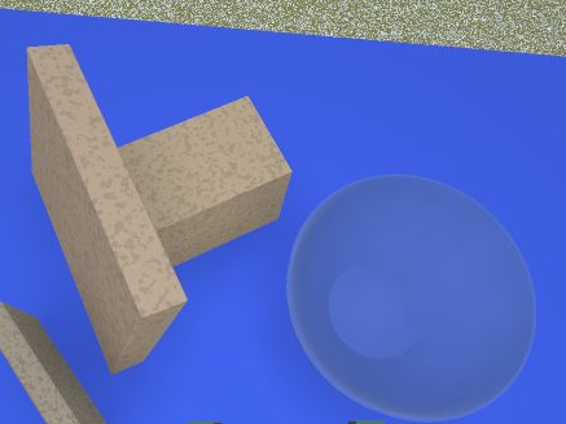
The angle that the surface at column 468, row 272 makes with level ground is 59 deg.
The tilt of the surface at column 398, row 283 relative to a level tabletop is 0 deg.
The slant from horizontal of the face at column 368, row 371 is 49 deg.
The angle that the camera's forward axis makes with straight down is 23 deg.
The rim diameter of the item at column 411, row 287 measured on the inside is 11.4 cm.
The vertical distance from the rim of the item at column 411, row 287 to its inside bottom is 5.5 cm.
